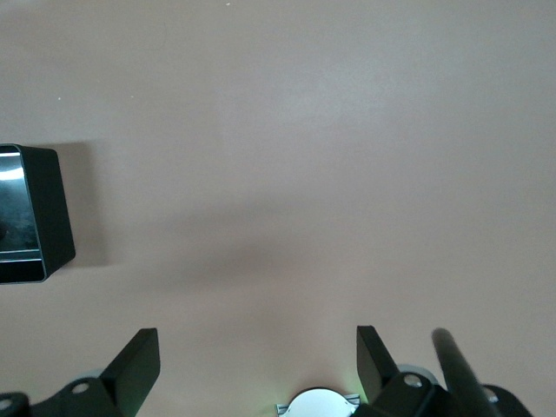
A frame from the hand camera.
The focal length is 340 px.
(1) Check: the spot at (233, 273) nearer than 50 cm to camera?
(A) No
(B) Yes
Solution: A
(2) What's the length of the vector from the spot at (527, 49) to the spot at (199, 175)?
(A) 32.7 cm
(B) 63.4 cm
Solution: B
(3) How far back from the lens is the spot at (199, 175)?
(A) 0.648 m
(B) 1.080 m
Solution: A
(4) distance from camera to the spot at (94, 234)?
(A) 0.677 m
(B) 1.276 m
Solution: A
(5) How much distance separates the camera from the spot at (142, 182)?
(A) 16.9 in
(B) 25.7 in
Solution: B
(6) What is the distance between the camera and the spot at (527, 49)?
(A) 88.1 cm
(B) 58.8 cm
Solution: B
